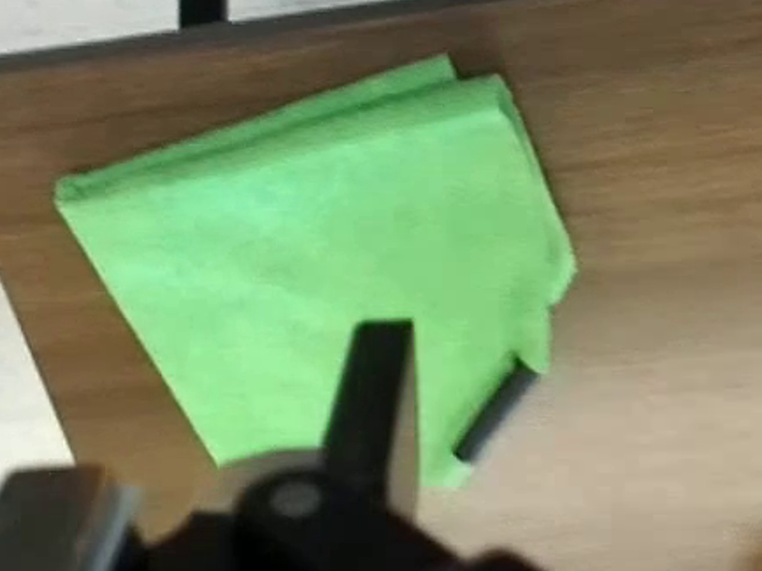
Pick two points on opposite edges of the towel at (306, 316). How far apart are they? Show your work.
Actual size ≈ 15.6 cm
Edge pixels: (154, 367), (568, 231)
Apparent size = √((568 - 154)² + (367 - 231)²) = 436 px
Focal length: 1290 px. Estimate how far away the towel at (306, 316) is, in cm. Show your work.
Distance = focal length × actual size / apparent size = 1290 × 15.6 / 436 = 46.2 cm
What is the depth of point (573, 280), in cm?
46.0
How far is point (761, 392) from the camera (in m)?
0.49
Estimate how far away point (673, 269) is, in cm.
45.9
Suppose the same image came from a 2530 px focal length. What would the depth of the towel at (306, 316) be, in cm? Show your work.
Distance = focal length × actual size / apparent size = 2530 × 15.6 / 436 = 90.5 cm
